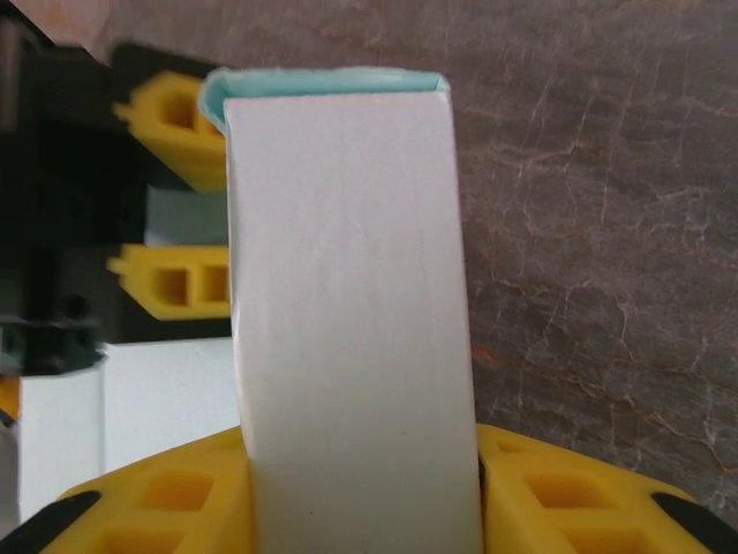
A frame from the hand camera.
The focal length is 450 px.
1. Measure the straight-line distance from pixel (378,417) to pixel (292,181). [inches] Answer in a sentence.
I'd say 1.6 inches.
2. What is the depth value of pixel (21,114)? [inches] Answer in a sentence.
That's 4.5 inches.
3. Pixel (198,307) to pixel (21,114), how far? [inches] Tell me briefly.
Somewhere around 2.6 inches.
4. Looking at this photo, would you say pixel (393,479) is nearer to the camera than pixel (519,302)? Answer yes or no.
yes
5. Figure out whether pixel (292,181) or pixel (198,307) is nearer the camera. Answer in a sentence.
I'd say pixel (292,181).
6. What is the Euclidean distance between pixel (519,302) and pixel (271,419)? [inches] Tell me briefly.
Roughly 5.6 inches.
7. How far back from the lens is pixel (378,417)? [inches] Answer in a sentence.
It's roughly 2.8 inches from the lens.
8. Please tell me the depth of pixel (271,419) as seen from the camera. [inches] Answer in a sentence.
I'd estimate 2.8 inches.
